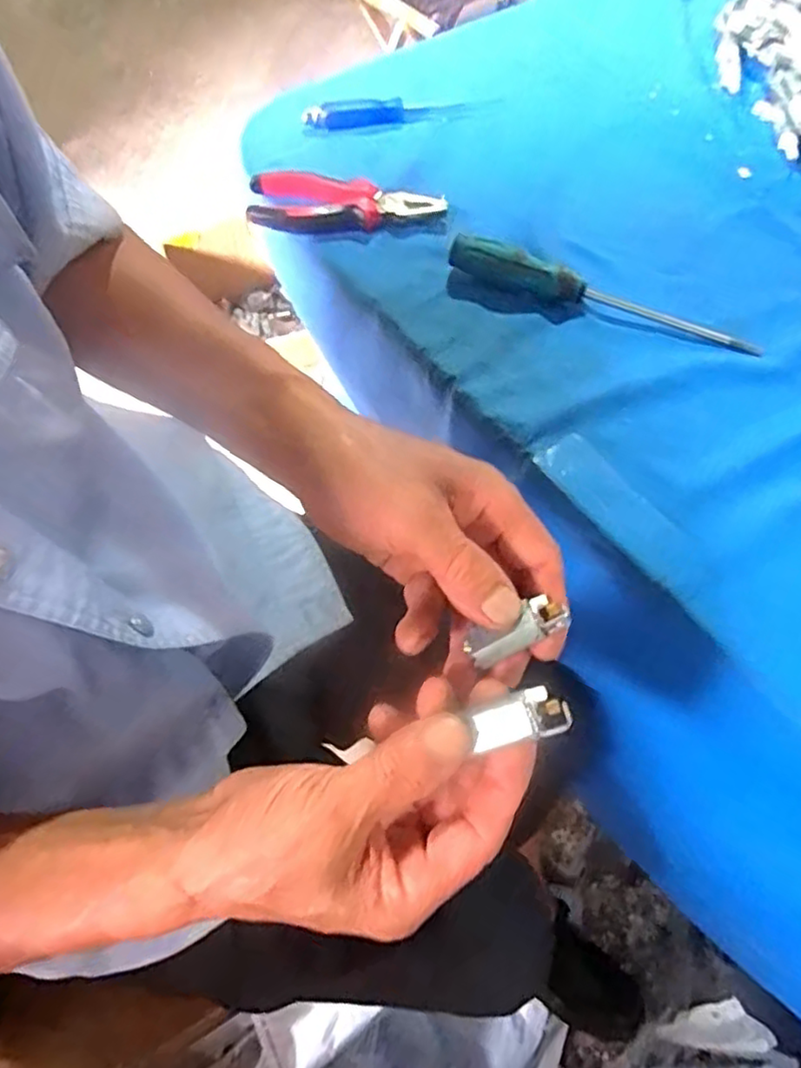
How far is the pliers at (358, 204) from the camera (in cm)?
53.8
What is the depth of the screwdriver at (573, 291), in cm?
49.8
